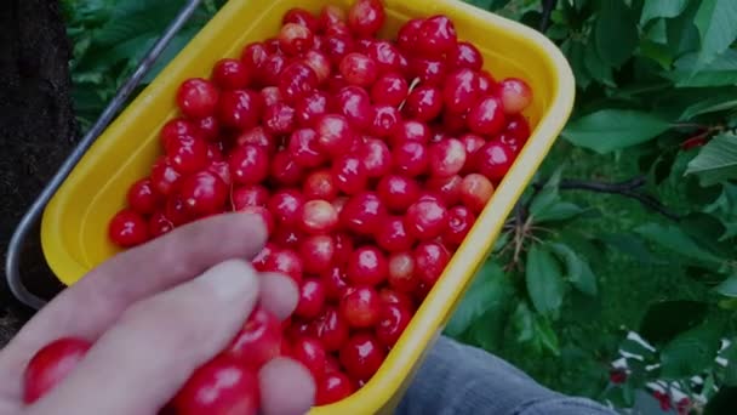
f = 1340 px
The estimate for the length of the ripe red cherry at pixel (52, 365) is 2.2 centimetres.
